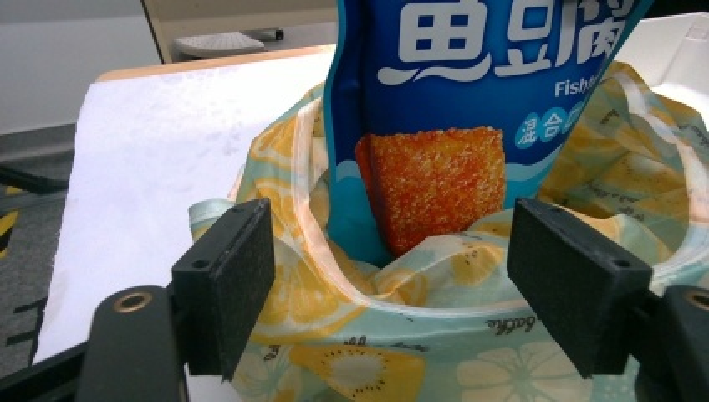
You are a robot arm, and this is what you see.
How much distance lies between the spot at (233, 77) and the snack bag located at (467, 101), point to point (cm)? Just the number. 34.2
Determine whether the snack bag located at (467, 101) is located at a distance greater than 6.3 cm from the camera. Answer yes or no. yes
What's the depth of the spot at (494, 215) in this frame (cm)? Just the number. 18.4
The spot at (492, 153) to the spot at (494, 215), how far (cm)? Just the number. 3.3
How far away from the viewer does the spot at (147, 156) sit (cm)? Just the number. 30.5
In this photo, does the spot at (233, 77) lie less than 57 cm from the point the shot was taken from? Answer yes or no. yes
